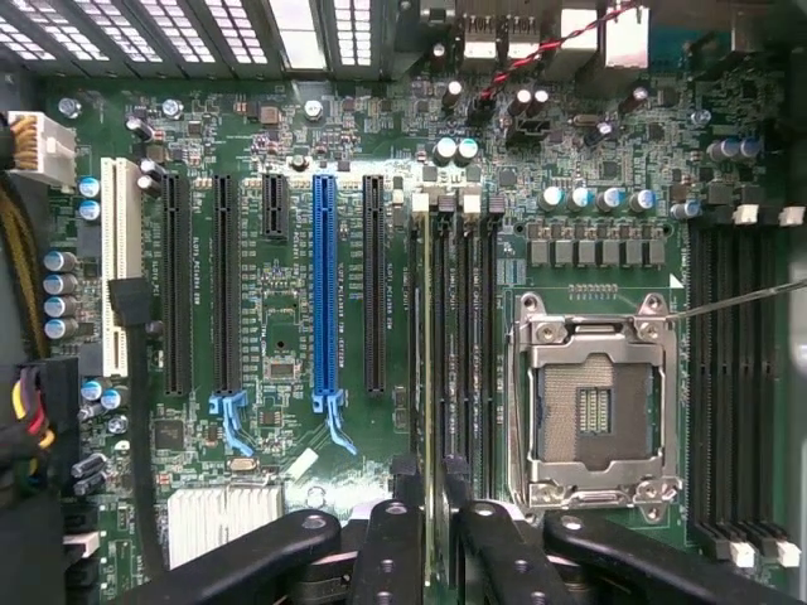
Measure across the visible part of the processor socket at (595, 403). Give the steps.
Physical span ≈ 8.3 cm
Opposite edges: (594, 505), (596, 315)
Span in pixels = √((596 - 594)² + (505 - 315)²) = 190 px
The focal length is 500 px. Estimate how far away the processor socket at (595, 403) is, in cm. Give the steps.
Distance = focal length × physical span / span in pixels = 500 × 8.3 / 190 = 21.8 cm
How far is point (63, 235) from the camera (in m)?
0.205
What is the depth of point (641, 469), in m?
0.215
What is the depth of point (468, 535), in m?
0.097
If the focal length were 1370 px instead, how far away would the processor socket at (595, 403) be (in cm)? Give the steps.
Distance = focal length × physical span / span in pixels = 1370 × 8.3 / 190 = 59.8 cm
